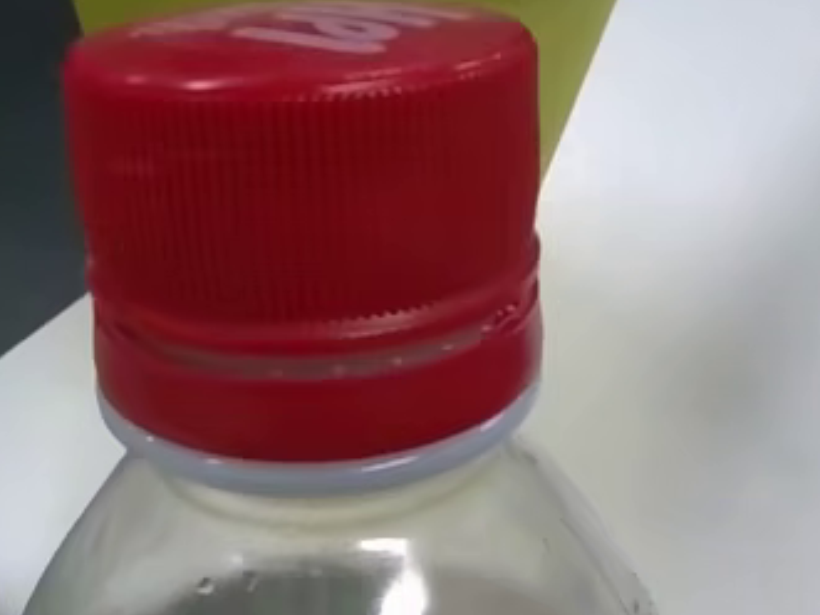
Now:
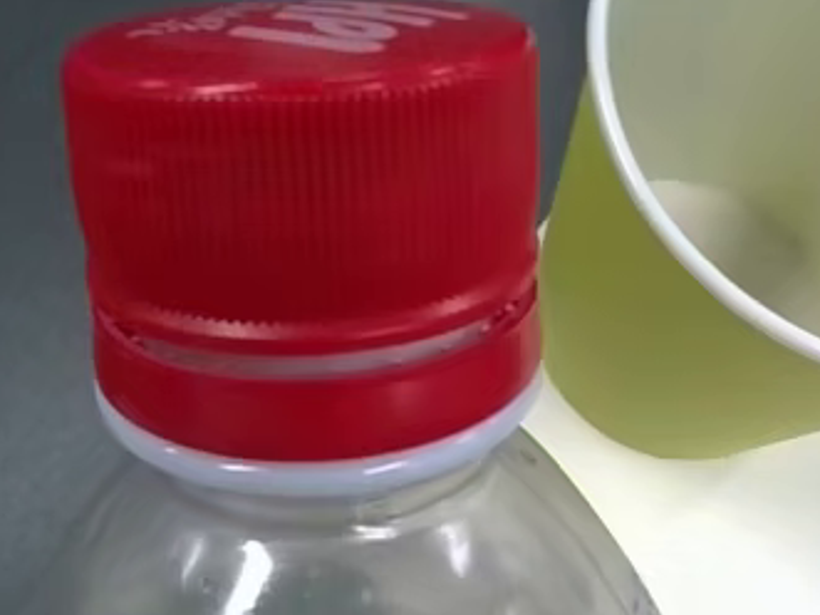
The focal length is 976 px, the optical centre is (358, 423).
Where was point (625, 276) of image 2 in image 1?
[85, 5]
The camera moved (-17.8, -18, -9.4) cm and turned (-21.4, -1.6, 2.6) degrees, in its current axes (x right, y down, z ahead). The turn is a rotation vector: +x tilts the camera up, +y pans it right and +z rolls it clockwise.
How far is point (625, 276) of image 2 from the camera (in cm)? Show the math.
Match in image 1: (85, 5)
Lens distortion: small
Without the rotation = (85, 5) rotated by (21.4, 1.6, -2.6) degrees = (8, -513)
Parallax in y = -513 - 276 = -789 px
Pixels from centre = -513 - 423 = -936 px
Depth = (focal length · move down - pixels from centre · move ahead) / parallax = (976 · (-18) - (-936) · (-9.4)) / (-789) = (-17568 - 8798.4) / (-789) = -26366.4 / (-789) = 33.4 cm
